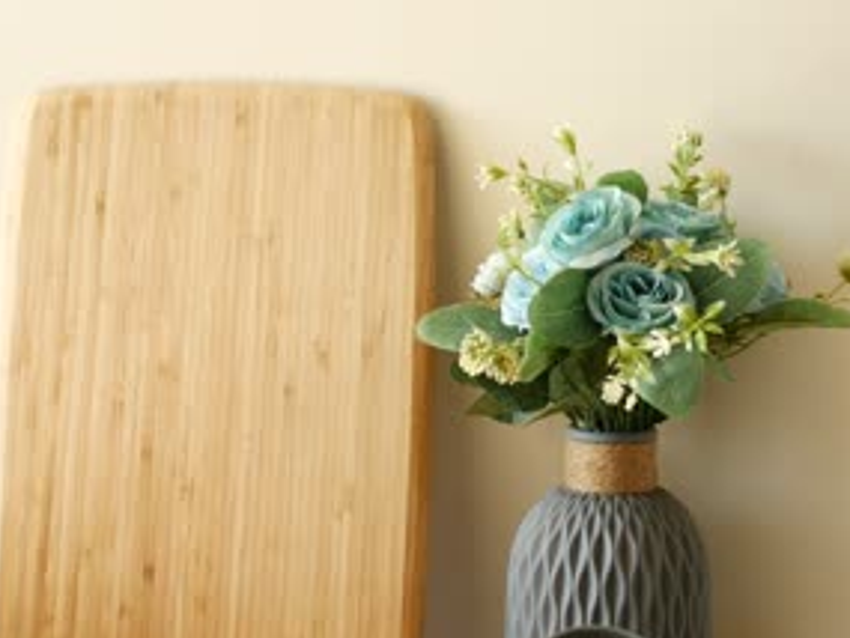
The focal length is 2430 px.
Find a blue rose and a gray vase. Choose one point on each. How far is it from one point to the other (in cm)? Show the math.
Blue rose: pixel (636, 296), depth ≈ 139.9 cm
Gray vase: pixel (609, 561), depth ≈ 144.6 cm
Offset in the image plane ≈ 15.7 cm
Depth offset = 144.6 - 139.9 = 4.7 cm
Straight-line distance = √(offset in the image plane² + depth offset²) = √(15.7² + 4.7²) = 16.4 cm
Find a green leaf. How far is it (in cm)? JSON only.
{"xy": [800, 317], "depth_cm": 144.4}
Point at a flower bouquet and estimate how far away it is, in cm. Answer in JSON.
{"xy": [615, 374], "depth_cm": 142.6}
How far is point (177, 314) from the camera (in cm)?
150.8
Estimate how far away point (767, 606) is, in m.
1.578
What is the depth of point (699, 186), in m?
1.483
